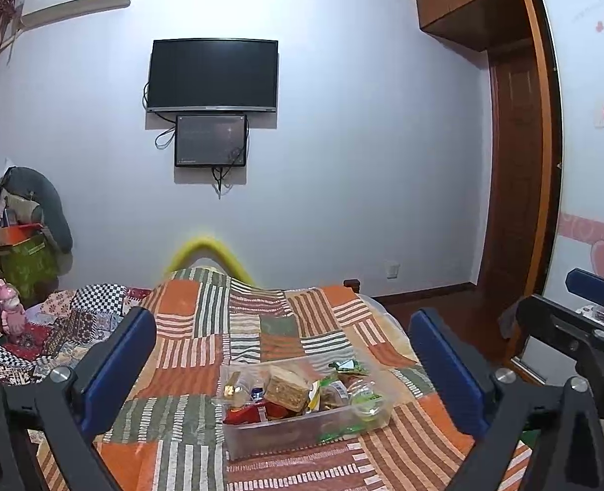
[request] am i right that the surface at (x=126, y=94) is further from camera than the surface at (x=514, y=279)
[reply] No
[request] Distance of the surface at (x=23, y=190) relative to the surface at (x=140, y=169)?
[reply] I'd say 0.78 m.
[request] Find the distance between the surface at (x=126, y=94) and the surface at (x=514, y=279).
[reply] 2.85 m or so.
